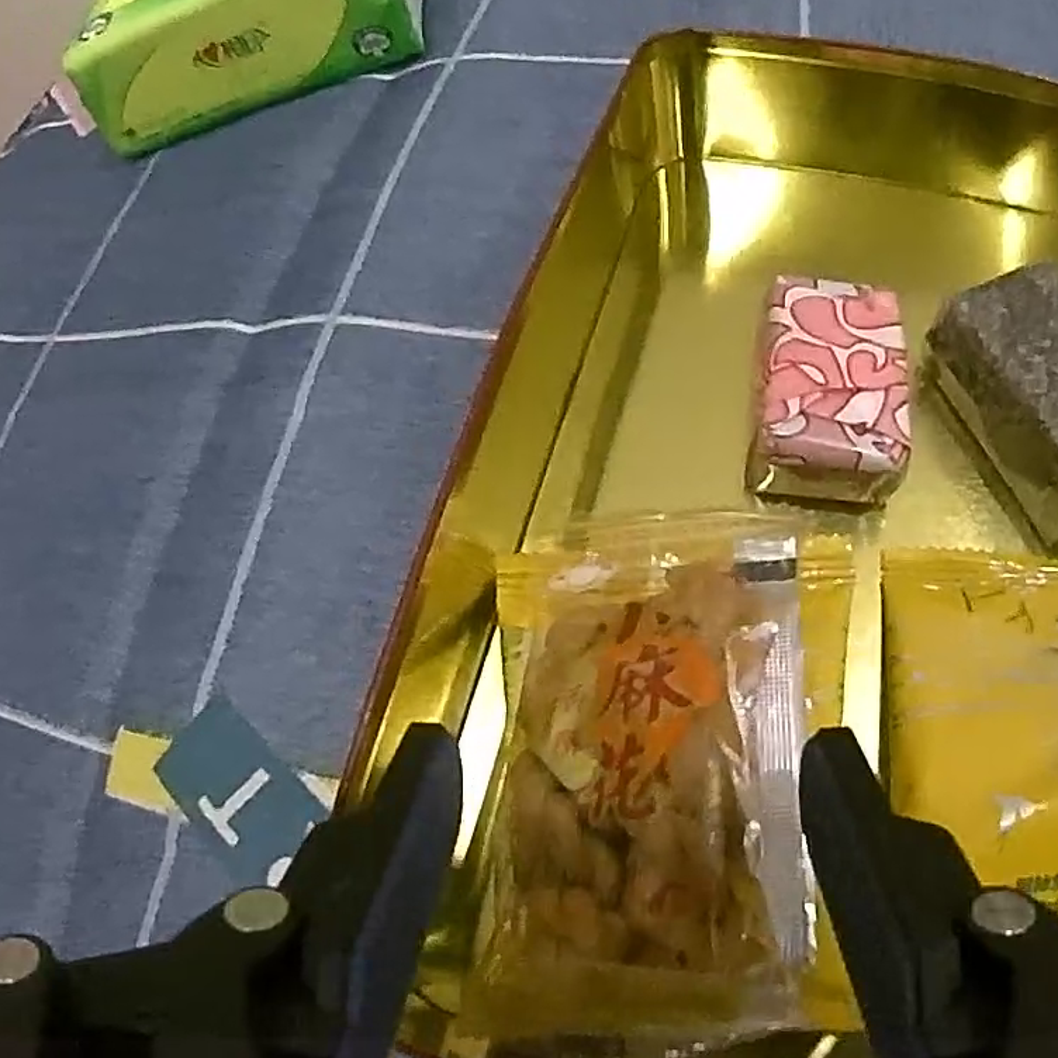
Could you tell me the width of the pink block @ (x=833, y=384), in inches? 1.3 in
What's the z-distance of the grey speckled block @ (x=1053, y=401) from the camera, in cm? 16.7 cm
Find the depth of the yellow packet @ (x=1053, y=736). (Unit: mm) 145 mm
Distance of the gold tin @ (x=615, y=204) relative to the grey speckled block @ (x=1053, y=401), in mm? 112 mm
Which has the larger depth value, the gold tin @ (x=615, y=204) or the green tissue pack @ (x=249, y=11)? the green tissue pack
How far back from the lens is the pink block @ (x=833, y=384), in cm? 17.6 cm
